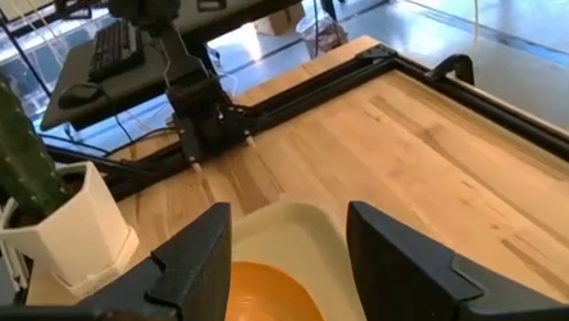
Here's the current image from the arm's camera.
The distance between the lens and the point at x=78, y=48 is 1.396 m.
Comparing the point at x=392, y=35 with the point at x=531, y=181, the object at greater depth is the point at x=392, y=35.
The z-distance from the camera to the point at x=158, y=158 is 0.783 m.
Between the point at x=559, y=266 and the point at x=226, y=185, the one lying at greater depth is the point at x=226, y=185.
Along the camera's viewing axis, the point at x=363, y=212 is 0.100 m out.
